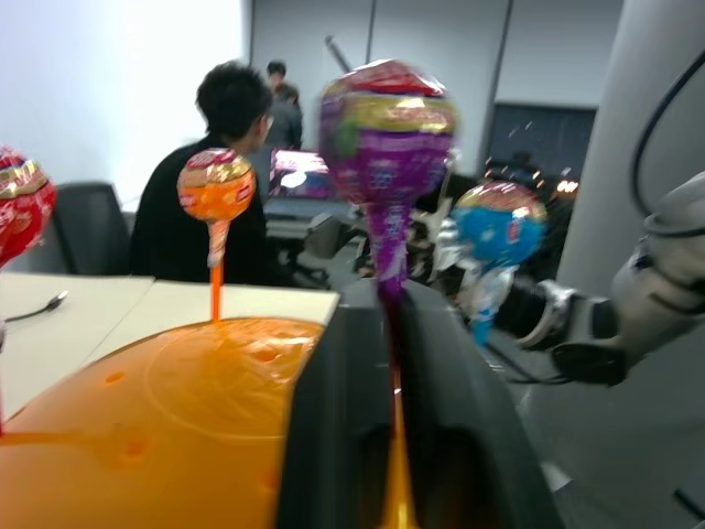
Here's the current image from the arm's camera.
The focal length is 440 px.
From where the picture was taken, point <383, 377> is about 6 centimeters away.
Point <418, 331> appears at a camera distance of 7 centimeters.
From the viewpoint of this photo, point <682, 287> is 31 centimeters away.
